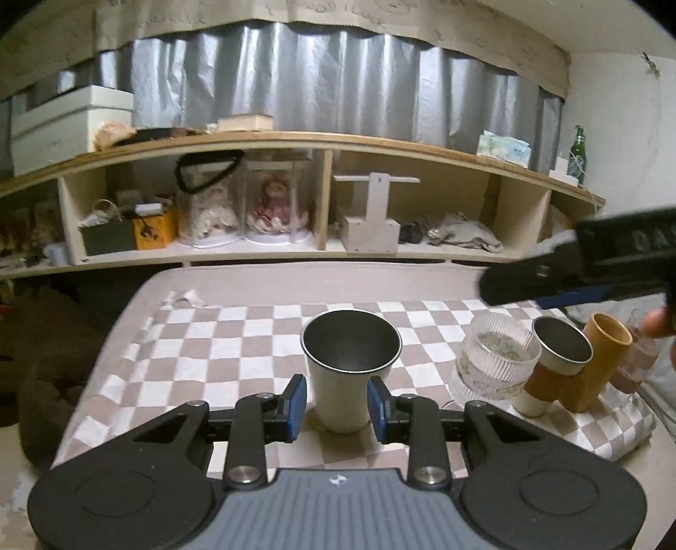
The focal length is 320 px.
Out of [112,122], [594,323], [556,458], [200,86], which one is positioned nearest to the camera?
[556,458]

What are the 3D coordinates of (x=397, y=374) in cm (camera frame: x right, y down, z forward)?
(7.1, 8.1, 36.7)

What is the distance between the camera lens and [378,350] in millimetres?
282

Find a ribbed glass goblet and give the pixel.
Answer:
(492, 364)

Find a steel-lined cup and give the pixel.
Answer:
(558, 351)

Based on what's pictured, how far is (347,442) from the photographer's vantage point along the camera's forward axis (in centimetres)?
28.4

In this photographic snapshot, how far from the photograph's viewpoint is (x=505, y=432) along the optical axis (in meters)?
0.080

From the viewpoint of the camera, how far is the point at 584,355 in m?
0.269

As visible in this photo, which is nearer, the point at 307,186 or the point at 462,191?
the point at 307,186

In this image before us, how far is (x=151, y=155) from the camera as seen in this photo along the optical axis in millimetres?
555

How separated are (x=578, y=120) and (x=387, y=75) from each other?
0.837 m

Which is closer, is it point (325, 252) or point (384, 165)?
point (325, 252)

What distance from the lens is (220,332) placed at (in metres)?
0.401

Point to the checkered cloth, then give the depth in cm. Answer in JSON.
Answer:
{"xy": [211, 339], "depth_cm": 38.9}

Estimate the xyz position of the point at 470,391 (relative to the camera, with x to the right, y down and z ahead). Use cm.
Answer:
(11.5, 7.4, 25.2)

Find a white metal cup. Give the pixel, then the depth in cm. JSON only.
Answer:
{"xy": [344, 381], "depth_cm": 23.6}

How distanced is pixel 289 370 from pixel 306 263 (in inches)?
16.04

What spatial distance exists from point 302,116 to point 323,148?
344 mm

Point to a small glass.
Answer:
[638,360]

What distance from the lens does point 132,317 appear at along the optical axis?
1.656 ft

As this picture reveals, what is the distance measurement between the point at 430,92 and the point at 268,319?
943 millimetres

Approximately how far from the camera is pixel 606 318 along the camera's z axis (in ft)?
0.986

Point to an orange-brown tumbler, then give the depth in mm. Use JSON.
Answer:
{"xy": [600, 360], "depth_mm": 273}
